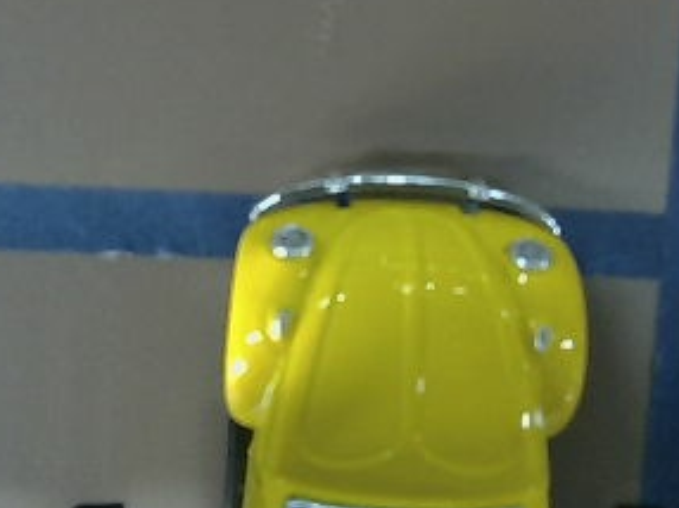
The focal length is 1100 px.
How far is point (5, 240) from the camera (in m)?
0.161
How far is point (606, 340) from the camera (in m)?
0.164
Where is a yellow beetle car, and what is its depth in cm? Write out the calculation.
Position in the image: (407, 345)
Opposite edges: (245, 447), (546, 456)
Apparent span = √((546 - 245)² + (456 - 447)²) = 301 px
Actual span ≈ 3.7 cm
Distance = focal length · actual span / apparent span = 1100 · 3.7 / 301 = 13.5 cm
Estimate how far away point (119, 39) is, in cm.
15.8
